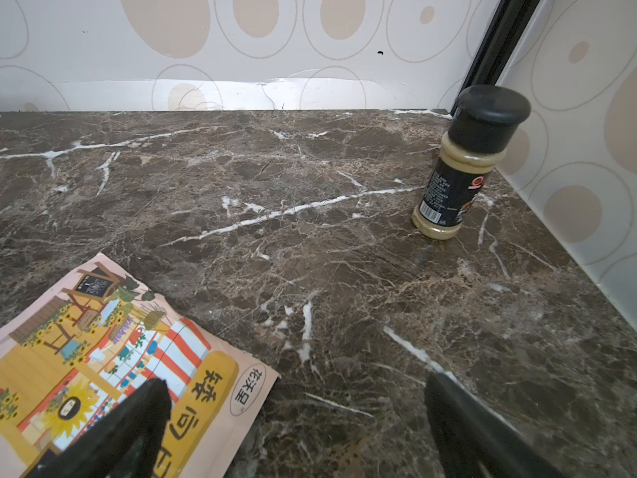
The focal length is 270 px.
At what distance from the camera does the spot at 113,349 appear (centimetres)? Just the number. 15.8
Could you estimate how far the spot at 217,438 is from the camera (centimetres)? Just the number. 14.0
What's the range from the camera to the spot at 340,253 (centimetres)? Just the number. 22.5
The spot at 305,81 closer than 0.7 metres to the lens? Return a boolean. True
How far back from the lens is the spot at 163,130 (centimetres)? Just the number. 31.7
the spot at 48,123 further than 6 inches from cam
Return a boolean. True
